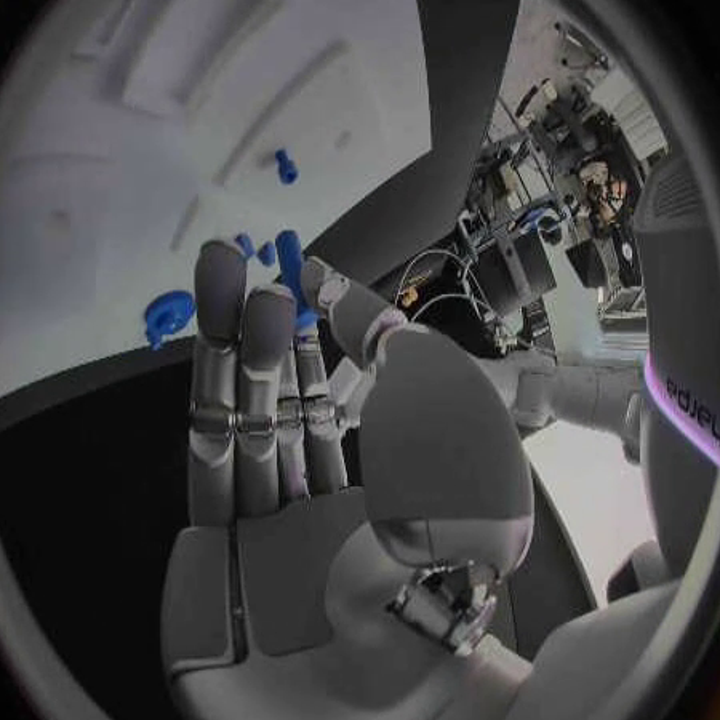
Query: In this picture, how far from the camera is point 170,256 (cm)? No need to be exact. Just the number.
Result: 13
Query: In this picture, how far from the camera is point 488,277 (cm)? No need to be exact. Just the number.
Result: 109
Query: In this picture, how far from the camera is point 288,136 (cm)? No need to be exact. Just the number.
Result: 11
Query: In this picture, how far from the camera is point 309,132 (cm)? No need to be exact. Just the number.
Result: 12
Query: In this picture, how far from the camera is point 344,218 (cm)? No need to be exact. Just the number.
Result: 27
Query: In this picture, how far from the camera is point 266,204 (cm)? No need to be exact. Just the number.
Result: 16
